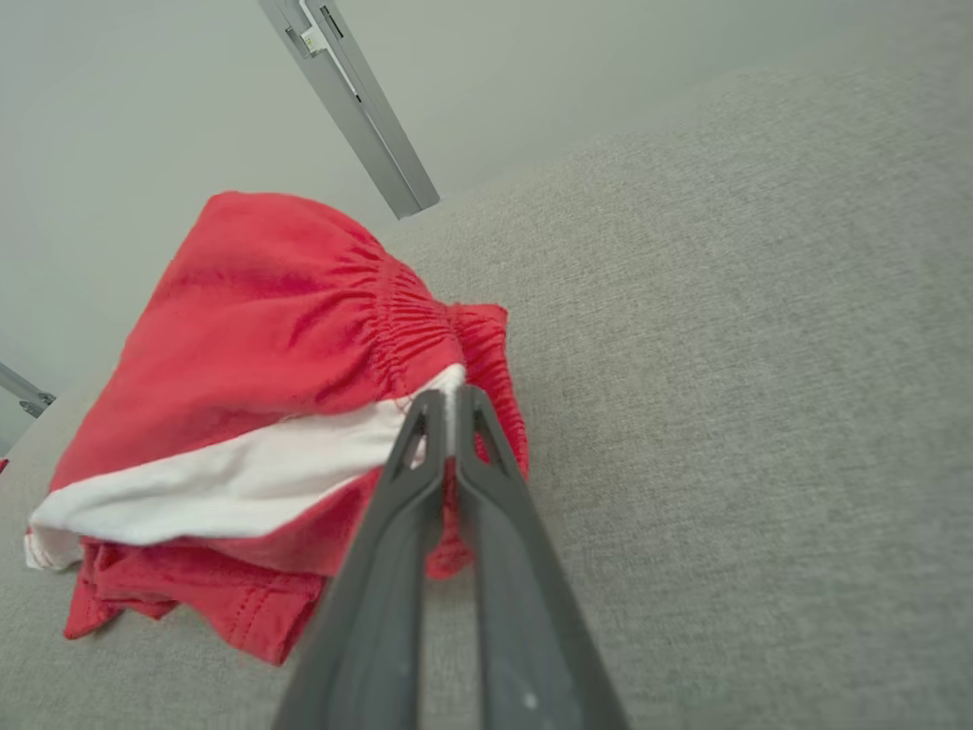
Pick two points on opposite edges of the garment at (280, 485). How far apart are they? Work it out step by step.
Actual span: about 12.7 cm
Opposite edges: (207, 618), (403, 265)
Span in the image = sqrt((403 - 207)^2 + (618 - 265)^2) = 404 px
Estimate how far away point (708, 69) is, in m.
0.547
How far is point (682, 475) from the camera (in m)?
0.146
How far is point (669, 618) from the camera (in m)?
0.126
